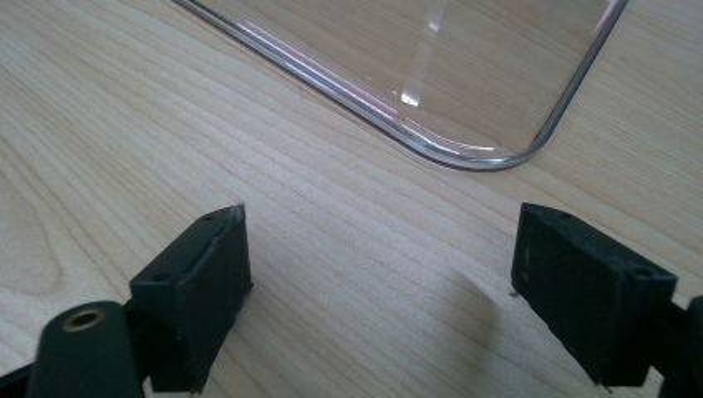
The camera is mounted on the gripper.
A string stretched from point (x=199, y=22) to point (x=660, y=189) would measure 21 cm.
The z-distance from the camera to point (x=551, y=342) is 11 cm.
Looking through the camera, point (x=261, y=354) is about 10 cm away.
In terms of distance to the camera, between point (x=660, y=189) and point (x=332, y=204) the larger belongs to point (x=660, y=189).
